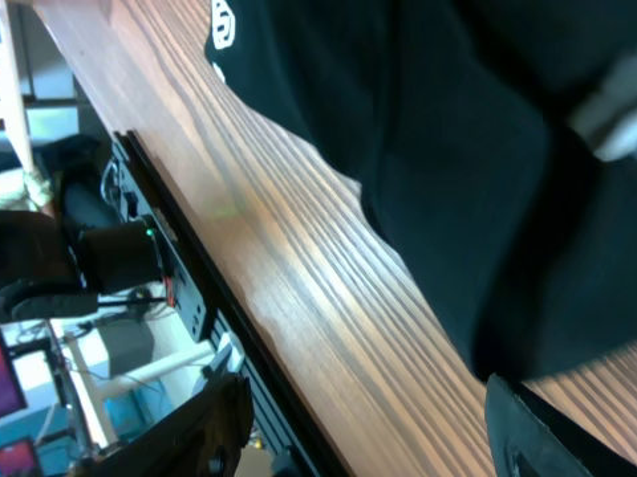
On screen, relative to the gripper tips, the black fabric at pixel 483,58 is higher.
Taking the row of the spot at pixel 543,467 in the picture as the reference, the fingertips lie above it.
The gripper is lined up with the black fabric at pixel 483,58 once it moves 4.1 centimetres right and 6.5 centimetres up.
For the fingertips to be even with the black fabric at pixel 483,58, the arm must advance 9.7 centimetres.
